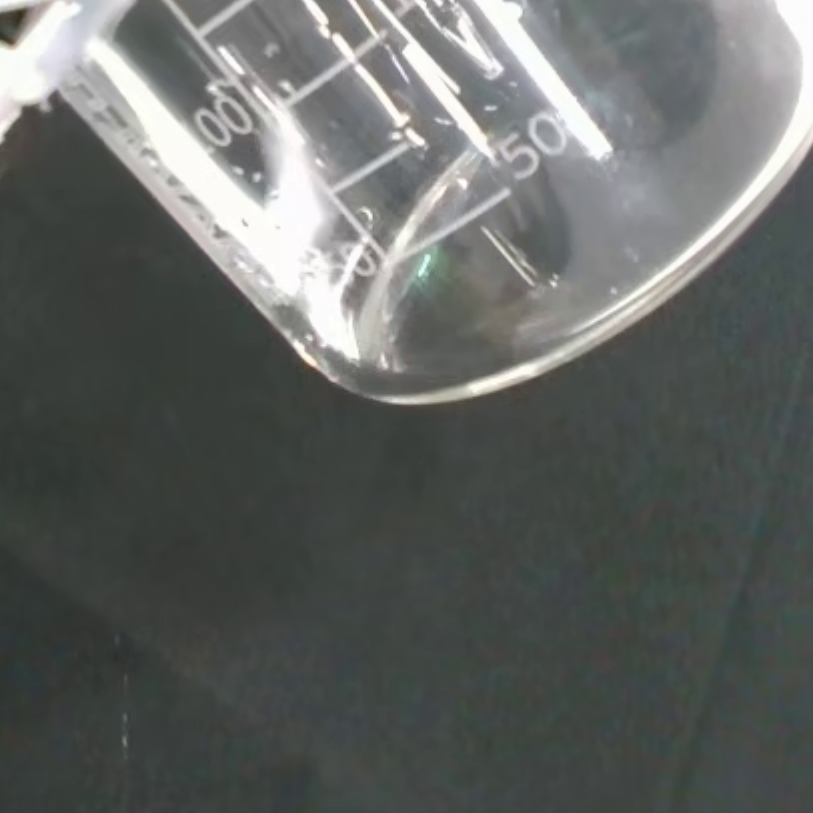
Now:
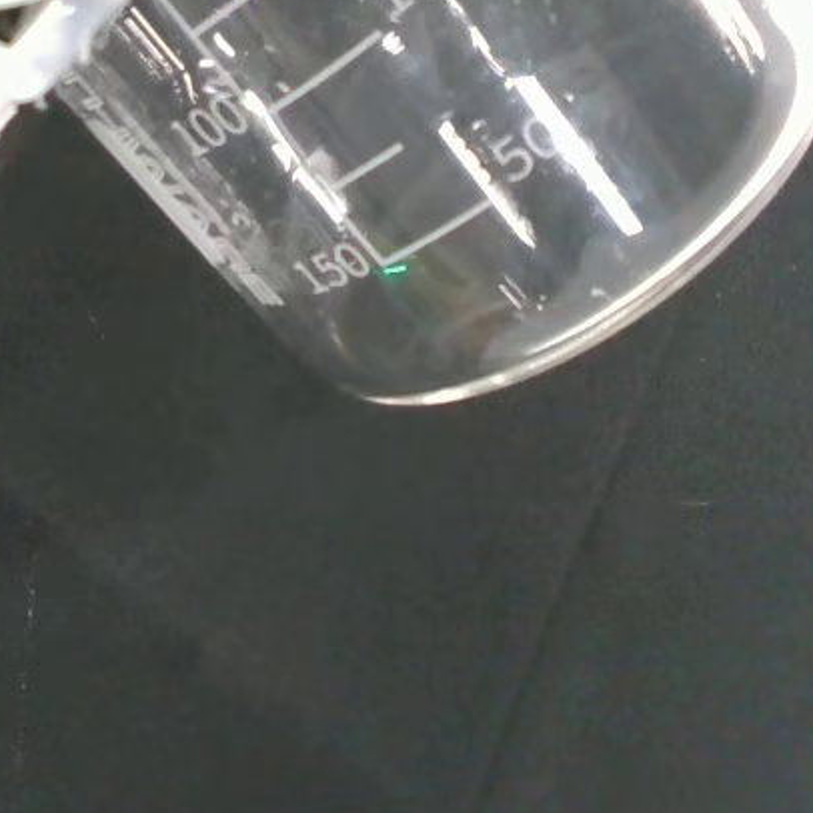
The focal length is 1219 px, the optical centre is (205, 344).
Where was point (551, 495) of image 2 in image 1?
[688, 579]
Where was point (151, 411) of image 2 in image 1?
[238, 511]
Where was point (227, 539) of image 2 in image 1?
[333, 647]
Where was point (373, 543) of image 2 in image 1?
[496, 643]
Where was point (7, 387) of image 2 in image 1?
[82, 494]
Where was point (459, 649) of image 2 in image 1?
[605, 759]
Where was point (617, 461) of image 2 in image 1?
[757, 537]
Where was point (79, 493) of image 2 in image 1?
[167, 605]
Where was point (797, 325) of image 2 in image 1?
out of view
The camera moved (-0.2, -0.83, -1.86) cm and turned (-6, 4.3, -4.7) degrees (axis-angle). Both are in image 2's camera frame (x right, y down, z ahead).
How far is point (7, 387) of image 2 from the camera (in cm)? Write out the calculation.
Same point in image 1: (82, 494)
Lens distortion: small
Corrected for the turn = (82, 494) rotated by (6, -4.3, 4.7) degrees = (-17, 352)
Shift in y = 352 - 387 = -35 px
Pixels from centre = 352 - 344 = 8 px
Depth = (focal length * move down - pixels from centre * move ahead) / shift = (1219 * (-0.83) - 8 * (-1.86)) / (-35) = (-1011.77 - (-14.88)) / (-35) = -996.89 / (-35) = 28.5 cm
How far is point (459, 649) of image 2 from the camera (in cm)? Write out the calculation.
Same point in image 1: (605, 759)
Lens distortion: small
Corrected for the turn = (605, 759) rotated by (6, -4.3, 4.7) degrees = (467, 640)
Shift in y = 640 - 649 = -9 px, too small to triangulate
Estimated depth: about 36.3 cm
